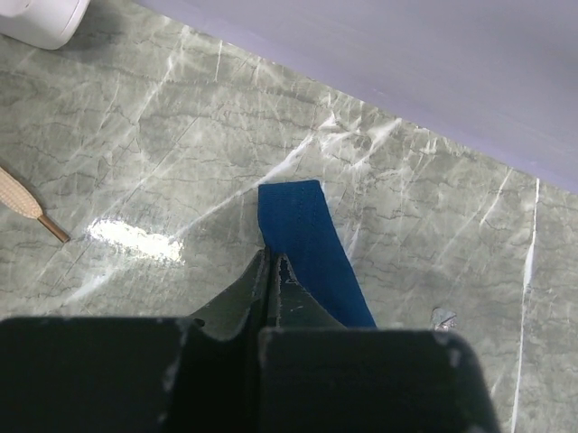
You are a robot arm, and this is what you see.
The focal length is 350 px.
Question: Estimate the distance from the camera to the surface at column 176, row 90.
A) 15 centimetres
B) 7 centimetres
C) 32 centimetres
Answer: A) 15 centimetres

Question: Depth reading at the surface at column 210, row 287?
A) 15 centimetres
B) 8 centimetres
Answer: A) 15 centimetres

Question: How distant is the surface at column 447, row 80 from the surface at column 314, row 255?
A) 34 centimetres
B) 9 centimetres
C) 18 centimetres
D) 5 centimetres
Answer: B) 9 centimetres

Question: What's the z-distance of the surface at column 240, row 188 from the camera?
A) 16 centimetres
B) 33 centimetres
C) 7 centimetres
D) 3 centimetres
Answer: A) 16 centimetres

Question: Which object has the greater depth, the surface at column 447, row 80 or the surface at column 492, row 395?
A) the surface at column 492, row 395
B) the surface at column 447, row 80
Answer: A) the surface at column 492, row 395

Question: From this vantage point, how far off is the surface at column 323, row 43?
A) 10 centimetres
B) 7 centimetres
C) 15 centimetres
D) 4 centimetres
Answer: C) 15 centimetres

